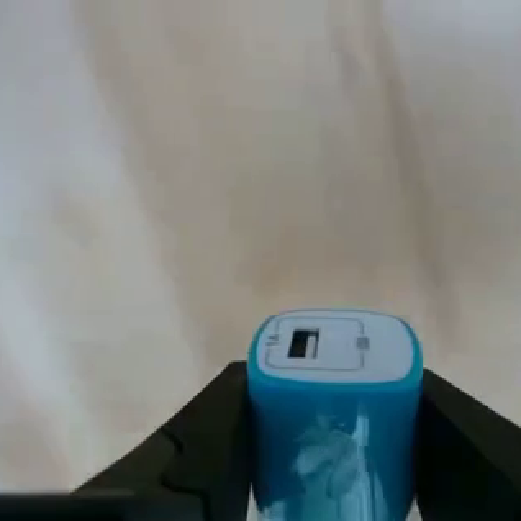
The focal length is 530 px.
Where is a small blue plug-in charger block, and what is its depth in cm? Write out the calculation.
Location: (335, 369)
Opposite edges: (256, 432), (413, 432)
Size in the image = 413 − 256 = 157 px
Physical size ≈ 2.5 cm
Depth = focal length × physical size / size in the image = 530 × 2.5 / 157 = 8.4 cm
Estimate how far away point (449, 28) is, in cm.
11.8
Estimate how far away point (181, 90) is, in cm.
13.5
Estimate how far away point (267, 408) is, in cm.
8.4
